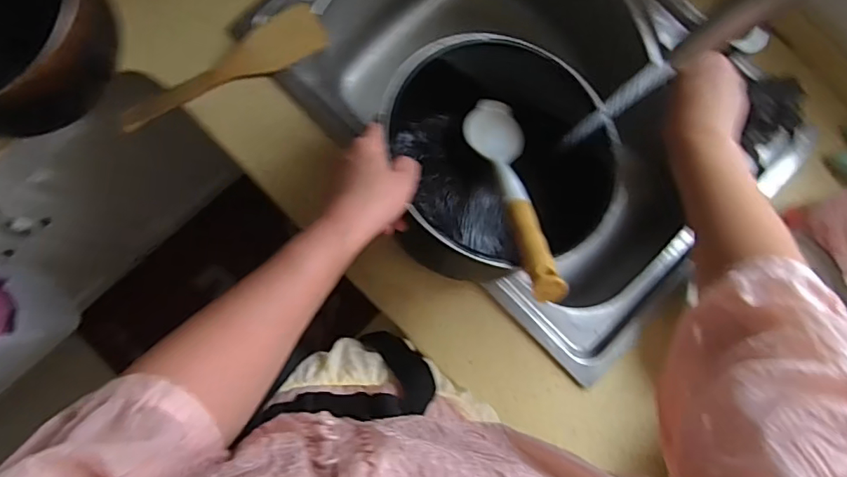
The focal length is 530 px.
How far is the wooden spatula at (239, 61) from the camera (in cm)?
60.4
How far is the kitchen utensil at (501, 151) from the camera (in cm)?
52.0
